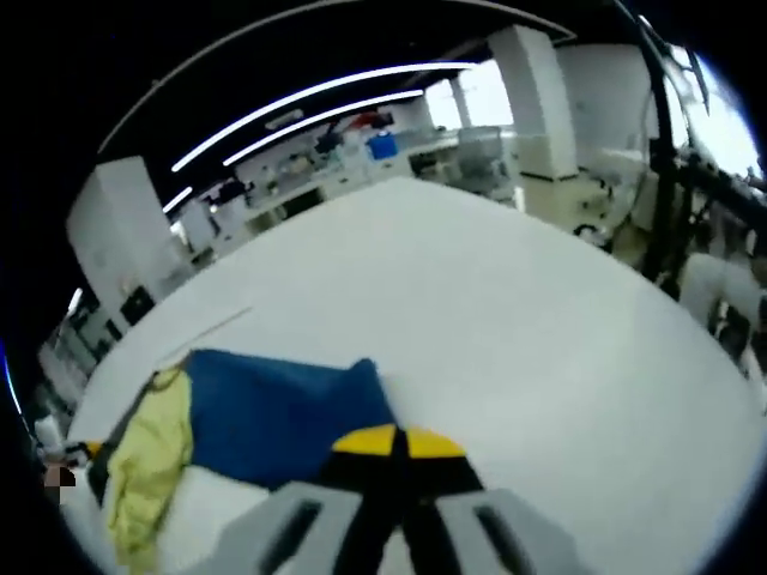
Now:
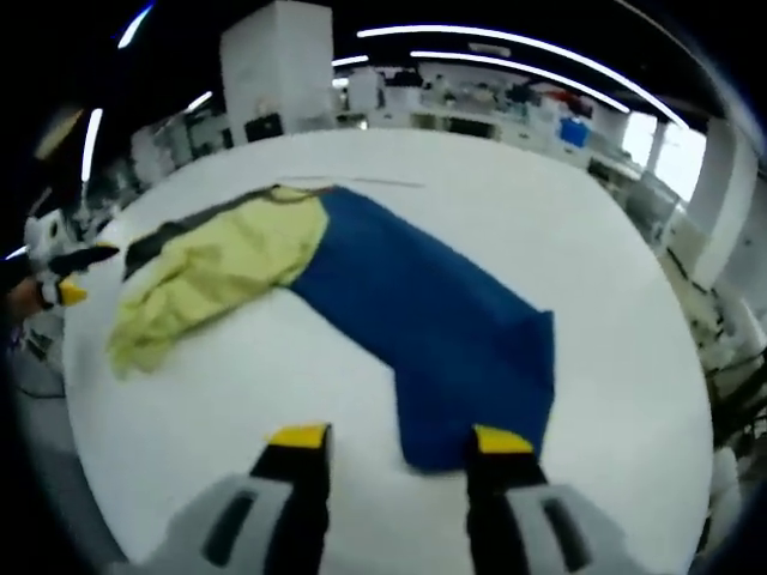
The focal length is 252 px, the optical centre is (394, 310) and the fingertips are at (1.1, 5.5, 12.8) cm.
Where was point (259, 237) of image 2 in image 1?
[156, 430]
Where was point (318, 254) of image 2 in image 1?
[194, 426]
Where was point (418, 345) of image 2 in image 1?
[285, 460]
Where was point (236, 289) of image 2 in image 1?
[162, 481]
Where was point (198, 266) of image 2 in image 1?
[133, 475]
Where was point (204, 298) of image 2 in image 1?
[147, 499]
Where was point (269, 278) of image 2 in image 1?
[175, 463]
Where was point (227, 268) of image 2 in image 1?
[149, 468]
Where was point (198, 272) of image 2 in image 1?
[135, 480]
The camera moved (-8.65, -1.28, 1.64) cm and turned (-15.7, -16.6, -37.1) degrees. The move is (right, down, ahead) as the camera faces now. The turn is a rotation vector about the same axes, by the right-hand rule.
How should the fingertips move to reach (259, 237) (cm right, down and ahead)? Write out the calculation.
Match in image 1: (156, 430)
Lens distortion: too large to triangulate
Estimated depth ≈ 25.6 cm
Right of the camera ≈ -15.8 cm
Down from the camera ≈ -8.5 cm
From the fingertips = (right, down, depth) - fingertips = (-15.8, -8.5, 25.6) - (1.1, 5.5, 12.8) = (-16.9, -14.0, 12.8) cm
Between the fingers? no
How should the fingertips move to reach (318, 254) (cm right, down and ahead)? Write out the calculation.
Match in image 1: (194, 426)
Lens distortion: too large to triangulate
Estimated depth ≈ 22.1 cm
Right of the camera ≈ -7.0 cm
Down from the camera ≈ -5.1 cm
From the fingertips = (right, down, depth) - fingertips = (-7.0, -5.1, 22.1) - (1.1, 5.5, 12.8) = (-8.1, -10.6, 9.3) cm
Between the fingers? no
